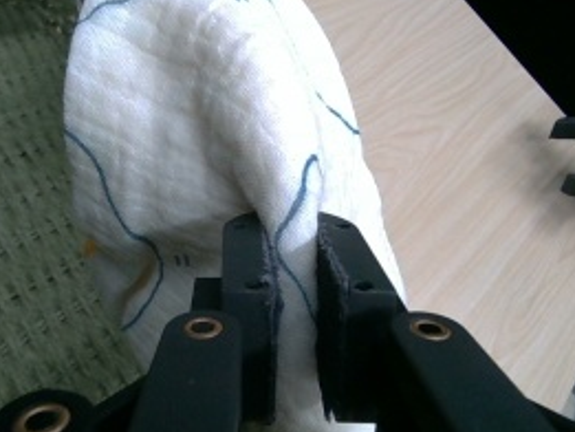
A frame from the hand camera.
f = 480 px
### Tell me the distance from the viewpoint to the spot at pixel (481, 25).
0.61 m

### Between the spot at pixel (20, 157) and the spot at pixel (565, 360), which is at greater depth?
The spot at pixel (565, 360)

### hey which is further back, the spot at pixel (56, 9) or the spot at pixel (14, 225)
The spot at pixel (56, 9)

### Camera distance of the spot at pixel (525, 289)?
0.44 m

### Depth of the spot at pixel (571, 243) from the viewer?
0.50 m

